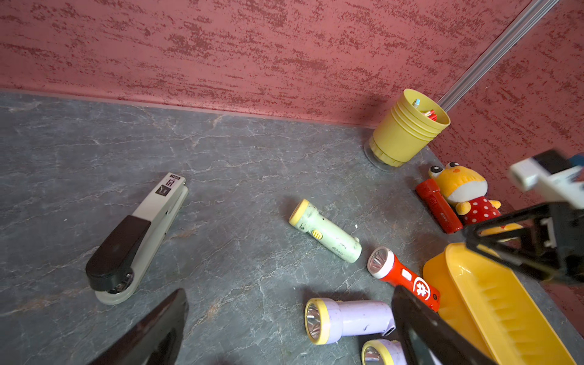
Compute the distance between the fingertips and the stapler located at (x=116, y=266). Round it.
Roughly 19 cm.
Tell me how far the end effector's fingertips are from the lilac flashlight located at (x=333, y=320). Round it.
Roughly 18 cm.
